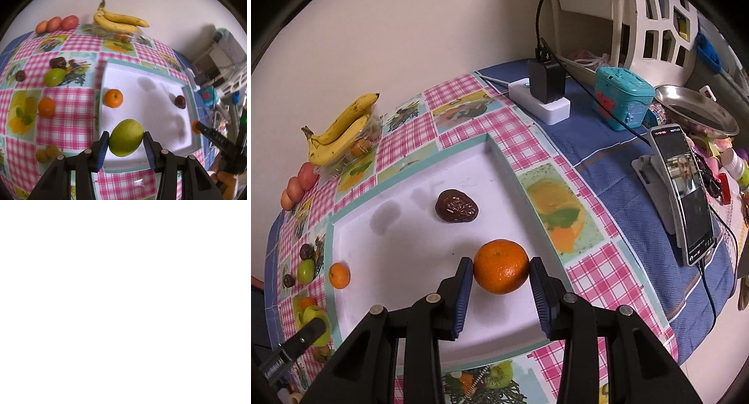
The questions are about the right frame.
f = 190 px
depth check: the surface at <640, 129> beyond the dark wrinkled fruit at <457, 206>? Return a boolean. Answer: true
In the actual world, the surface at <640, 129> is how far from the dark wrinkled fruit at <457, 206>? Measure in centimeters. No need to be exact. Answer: 31 centimeters
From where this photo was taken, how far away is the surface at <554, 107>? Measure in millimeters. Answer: 238 millimeters
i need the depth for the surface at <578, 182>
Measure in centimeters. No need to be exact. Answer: 21 centimeters
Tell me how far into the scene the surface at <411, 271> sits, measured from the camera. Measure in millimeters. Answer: 189 millimeters
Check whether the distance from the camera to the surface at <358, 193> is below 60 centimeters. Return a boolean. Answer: true
